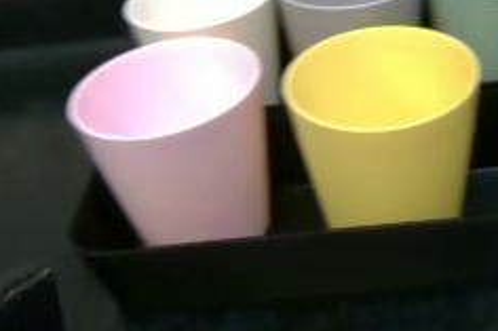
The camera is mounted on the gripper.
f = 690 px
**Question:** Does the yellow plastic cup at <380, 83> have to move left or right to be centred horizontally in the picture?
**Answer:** left

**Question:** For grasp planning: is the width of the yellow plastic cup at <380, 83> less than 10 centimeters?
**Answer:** yes

